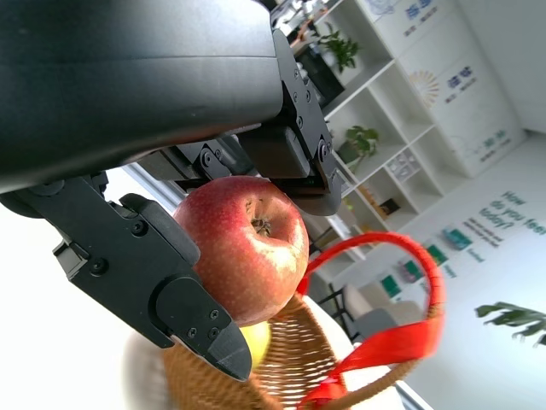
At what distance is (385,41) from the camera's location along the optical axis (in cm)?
317.1

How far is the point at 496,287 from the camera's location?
270.8 centimetres

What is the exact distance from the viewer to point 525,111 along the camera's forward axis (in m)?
3.31

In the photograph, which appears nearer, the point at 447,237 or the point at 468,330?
the point at 468,330

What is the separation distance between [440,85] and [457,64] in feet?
0.79

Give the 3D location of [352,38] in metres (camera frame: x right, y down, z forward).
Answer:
(0.749, -1.670, 3.362)

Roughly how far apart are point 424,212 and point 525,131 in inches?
51.42

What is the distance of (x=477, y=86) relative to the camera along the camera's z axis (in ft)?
10.98

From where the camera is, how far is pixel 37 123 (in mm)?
53

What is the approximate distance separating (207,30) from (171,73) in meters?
0.01

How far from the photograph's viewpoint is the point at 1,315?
8.50 inches

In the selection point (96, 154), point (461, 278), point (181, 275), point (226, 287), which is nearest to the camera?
point (96, 154)

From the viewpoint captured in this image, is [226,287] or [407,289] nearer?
[226,287]

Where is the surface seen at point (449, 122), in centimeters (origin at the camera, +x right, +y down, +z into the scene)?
(176.3, -84.8, 345.9)

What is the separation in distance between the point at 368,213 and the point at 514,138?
172.7 centimetres

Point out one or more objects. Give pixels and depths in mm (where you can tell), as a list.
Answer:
- apple (248, 248)
- basket (299, 360): 355 mm

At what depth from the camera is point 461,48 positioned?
3.22 meters

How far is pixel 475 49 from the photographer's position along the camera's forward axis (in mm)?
3225
